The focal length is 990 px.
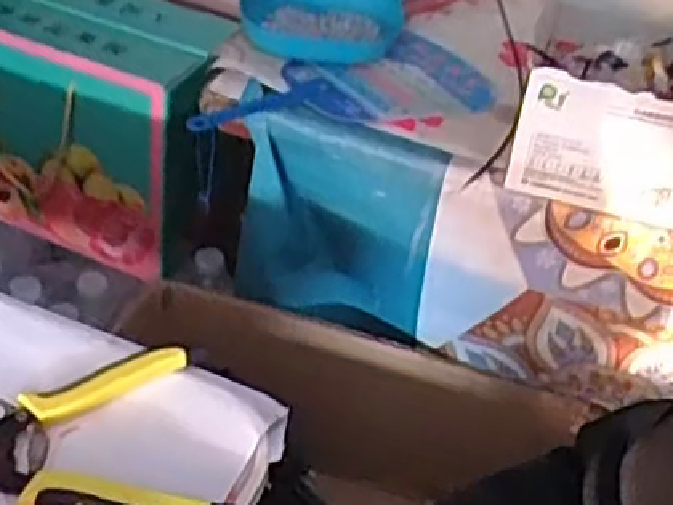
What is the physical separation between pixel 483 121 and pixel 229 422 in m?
0.350

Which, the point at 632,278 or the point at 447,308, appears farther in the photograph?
the point at 447,308

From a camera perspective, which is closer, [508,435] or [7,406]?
[7,406]

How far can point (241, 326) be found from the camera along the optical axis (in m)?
0.852

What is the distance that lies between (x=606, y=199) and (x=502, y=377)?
0.202m

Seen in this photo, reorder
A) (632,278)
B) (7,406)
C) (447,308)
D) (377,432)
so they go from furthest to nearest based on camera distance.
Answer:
(377,432)
(447,308)
(632,278)
(7,406)

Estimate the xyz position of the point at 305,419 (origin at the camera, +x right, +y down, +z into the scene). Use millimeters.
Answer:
(-28, 151, 897)

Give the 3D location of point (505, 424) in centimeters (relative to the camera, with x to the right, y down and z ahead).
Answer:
(14.2, 14.4, 83.7)

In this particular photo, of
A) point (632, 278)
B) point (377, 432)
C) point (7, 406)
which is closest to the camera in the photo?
point (7, 406)

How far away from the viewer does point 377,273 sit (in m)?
0.817

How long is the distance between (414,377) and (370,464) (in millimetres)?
116

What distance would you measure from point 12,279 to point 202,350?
10.45 inches

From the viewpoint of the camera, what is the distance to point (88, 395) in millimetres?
525

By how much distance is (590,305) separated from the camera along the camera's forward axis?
74.1cm

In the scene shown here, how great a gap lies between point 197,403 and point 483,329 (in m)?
0.320

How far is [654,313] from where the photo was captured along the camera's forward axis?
0.723m

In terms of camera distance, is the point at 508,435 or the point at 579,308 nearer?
the point at 579,308

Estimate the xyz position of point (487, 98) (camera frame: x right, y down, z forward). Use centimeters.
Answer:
(12.0, -12.2, 78.4)

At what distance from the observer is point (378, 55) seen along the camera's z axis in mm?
810

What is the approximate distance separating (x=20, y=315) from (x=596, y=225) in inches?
15.33

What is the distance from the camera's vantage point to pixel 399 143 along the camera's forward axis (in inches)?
28.76

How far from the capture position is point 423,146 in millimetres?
728

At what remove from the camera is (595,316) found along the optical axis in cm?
74.7
